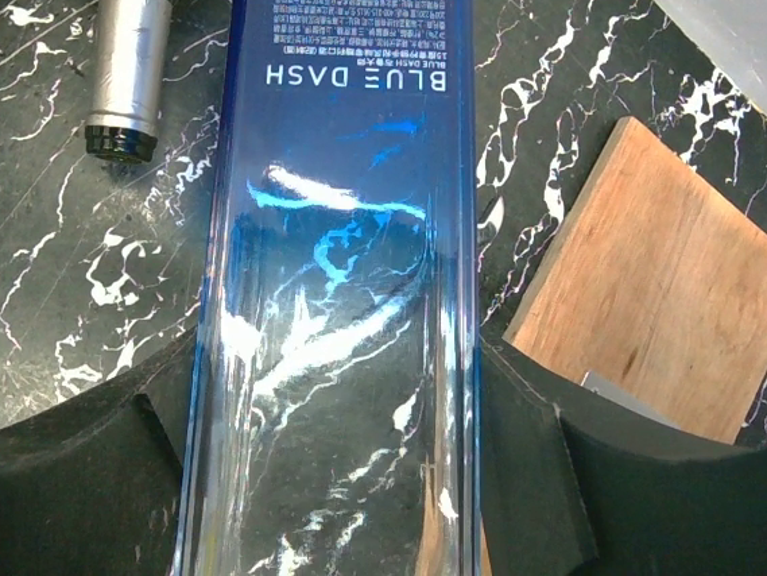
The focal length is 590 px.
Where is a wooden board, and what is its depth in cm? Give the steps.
Position in the image: (666, 292)
Opposite edges: (620, 386), (716, 193)
Size in pixels = √((716 - 620)² + (386 - 193)²) = 216 px
True size ≈ 16.5 cm
Depth = focal length × true size / size in pixels = 590 × 16.5 / 216 = 45.1 cm
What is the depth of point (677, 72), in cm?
44.1
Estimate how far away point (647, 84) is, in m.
0.43
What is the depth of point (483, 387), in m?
0.12
